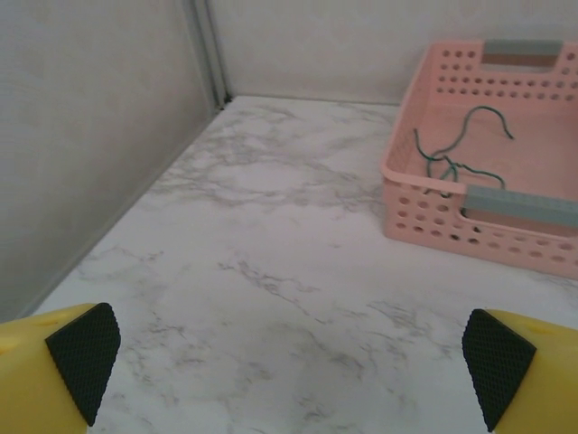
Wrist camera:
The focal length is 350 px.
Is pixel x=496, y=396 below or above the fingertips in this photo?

below

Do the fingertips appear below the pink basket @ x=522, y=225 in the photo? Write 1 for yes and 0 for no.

1

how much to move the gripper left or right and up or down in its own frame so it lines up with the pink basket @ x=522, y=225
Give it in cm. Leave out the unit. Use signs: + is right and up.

(16.8, -5.8)

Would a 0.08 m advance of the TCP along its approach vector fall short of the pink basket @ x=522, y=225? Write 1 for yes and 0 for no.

1

